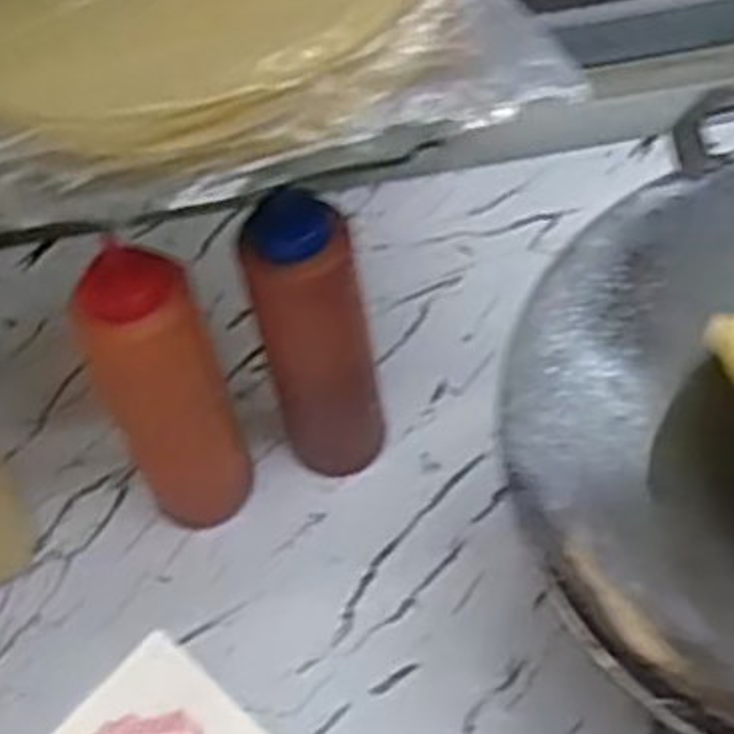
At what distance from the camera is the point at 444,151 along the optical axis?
845 mm

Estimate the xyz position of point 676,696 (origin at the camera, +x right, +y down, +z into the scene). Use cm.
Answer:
(11.5, 12.2, 45.3)

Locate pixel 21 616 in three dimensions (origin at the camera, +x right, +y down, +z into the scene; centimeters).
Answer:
(-19.2, 13.8, 67.5)

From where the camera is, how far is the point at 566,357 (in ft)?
1.839

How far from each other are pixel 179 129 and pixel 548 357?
0.211 metres

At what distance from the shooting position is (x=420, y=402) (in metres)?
0.722

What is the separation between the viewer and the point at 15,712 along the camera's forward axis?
640 millimetres

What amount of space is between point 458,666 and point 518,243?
294mm

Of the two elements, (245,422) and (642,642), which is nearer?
(642,642)

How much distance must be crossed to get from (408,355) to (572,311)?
184 mm

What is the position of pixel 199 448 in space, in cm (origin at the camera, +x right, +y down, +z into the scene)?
(-9.1, 4.4, 65.2)

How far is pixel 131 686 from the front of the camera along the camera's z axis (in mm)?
619

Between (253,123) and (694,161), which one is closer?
(253,123)

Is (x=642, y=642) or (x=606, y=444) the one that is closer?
(x=642, y=642)

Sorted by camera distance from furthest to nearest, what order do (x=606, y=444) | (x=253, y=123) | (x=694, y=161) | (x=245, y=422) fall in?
(x=245, y=422)
(x=694, y=161)
(x=606, y=444)
(x=253, y=123)

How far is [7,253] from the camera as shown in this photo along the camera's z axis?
0.820m

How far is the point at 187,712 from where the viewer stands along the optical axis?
0.616 meters

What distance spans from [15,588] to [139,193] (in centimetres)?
31.4

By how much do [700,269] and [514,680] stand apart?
0.740 ft

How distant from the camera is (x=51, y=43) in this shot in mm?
472

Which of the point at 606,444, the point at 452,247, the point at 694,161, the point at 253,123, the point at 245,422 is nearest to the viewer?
the point at 253,123

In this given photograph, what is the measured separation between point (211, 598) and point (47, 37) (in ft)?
1.059

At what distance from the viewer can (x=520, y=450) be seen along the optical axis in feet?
1.738
